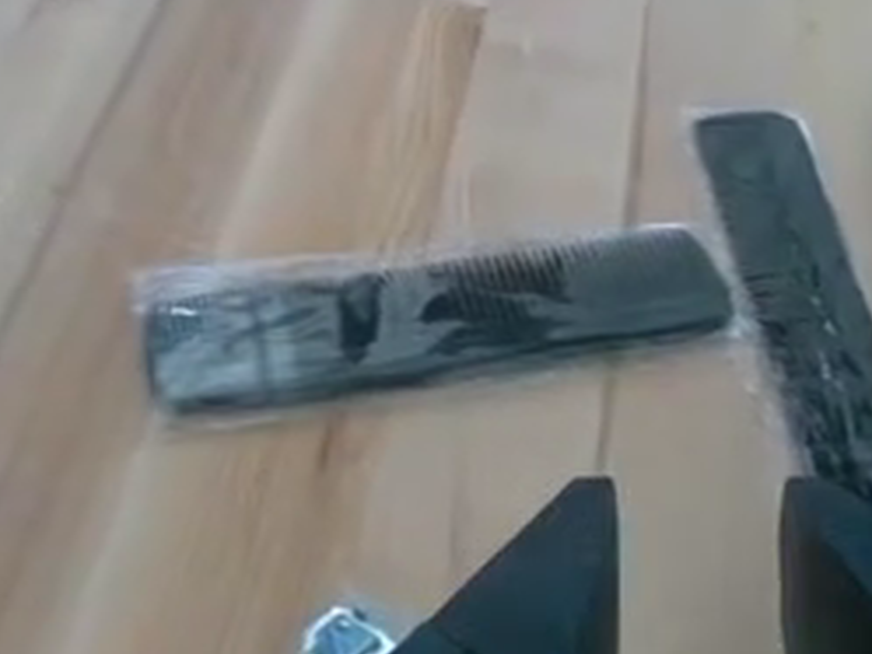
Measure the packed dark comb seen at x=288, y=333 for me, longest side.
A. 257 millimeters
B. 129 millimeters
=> B
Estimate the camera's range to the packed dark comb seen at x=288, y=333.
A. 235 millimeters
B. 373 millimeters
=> A
